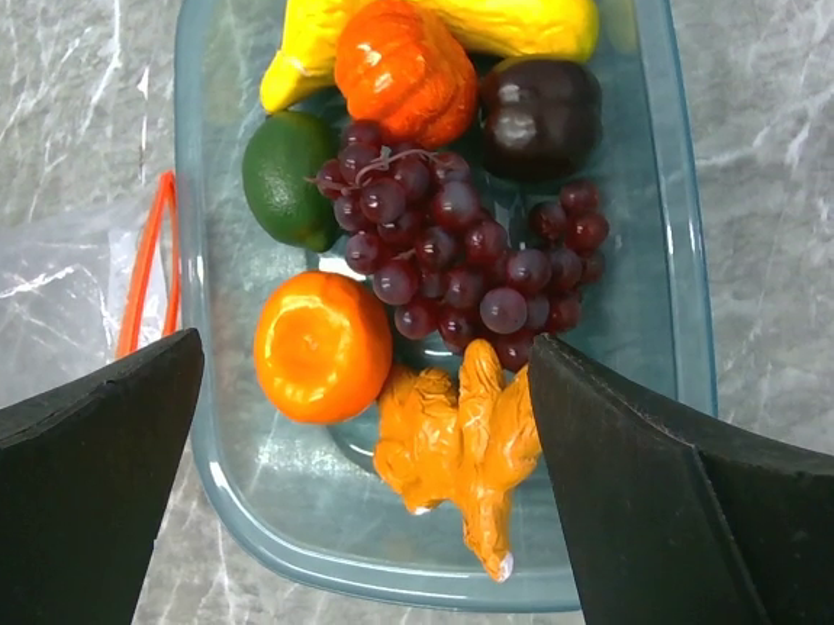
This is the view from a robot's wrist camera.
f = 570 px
Looking at the image, how far left or right of the fingertips is the green fruit? A rough figure will do. Say it as you would aloud.
Left: four centimetres.
Looking at the image, how far left or right of the fingertips is the translucent teal tray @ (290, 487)? A rough figure will do. Say it as you would aloud.
Left: five centimetres.
